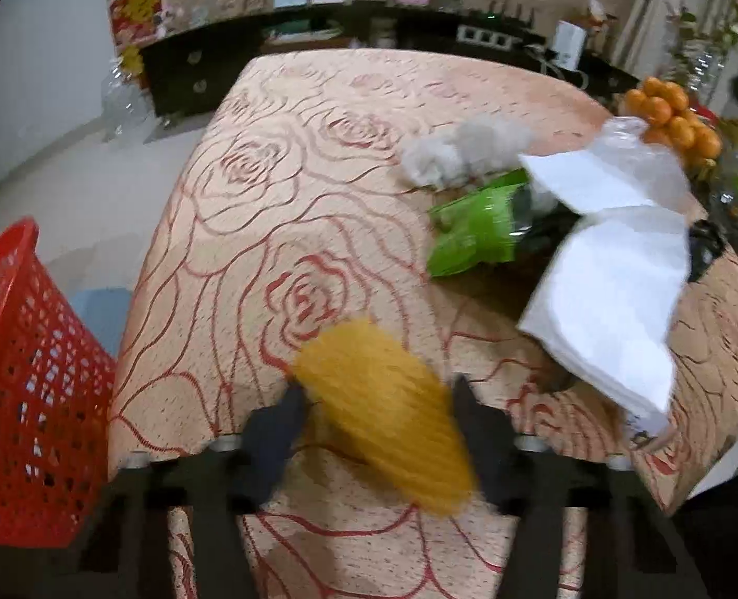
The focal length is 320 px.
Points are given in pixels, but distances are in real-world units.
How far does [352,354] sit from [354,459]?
1.65 inches

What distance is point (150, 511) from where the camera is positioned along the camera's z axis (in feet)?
0.160

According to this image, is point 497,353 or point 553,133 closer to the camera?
point 497,353

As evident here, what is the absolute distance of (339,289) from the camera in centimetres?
15.8

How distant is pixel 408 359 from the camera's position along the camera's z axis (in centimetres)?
12.2

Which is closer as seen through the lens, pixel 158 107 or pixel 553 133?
pixel 553 133

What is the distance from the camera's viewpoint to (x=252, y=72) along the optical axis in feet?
1.227

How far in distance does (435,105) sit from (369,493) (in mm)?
350

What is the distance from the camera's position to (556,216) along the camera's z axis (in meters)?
0.124

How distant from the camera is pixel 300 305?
0.152 metres

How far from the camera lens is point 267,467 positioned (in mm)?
71

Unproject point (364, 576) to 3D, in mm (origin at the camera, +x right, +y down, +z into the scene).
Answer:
(-2, 102, 86)

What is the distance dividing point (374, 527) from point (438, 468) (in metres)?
0.036

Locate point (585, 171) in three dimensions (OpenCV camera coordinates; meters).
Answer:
(0.101, -0.061, 0.118)

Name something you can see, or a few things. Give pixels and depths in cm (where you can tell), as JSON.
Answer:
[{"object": "green wrapper", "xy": [475, 228], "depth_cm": 14.7}, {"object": "red basket", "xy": [7, 373]}, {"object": "yellow foam net", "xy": [383, 415]}, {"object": "table", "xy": [272, 218], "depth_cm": 18.5}, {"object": "white paper sheet", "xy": [615, 296], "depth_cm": 8.7}, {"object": "crumpled tissue", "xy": [460, 150], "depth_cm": 17.9}]

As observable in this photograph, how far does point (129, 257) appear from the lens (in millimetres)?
693

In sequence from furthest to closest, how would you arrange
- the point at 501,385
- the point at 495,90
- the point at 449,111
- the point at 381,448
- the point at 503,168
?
1. the point at 495,90
2. the point at 449,111
3. the point at 503,168
4. the point at 501,385
5. the point at 381,448

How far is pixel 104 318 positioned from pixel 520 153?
417 mm
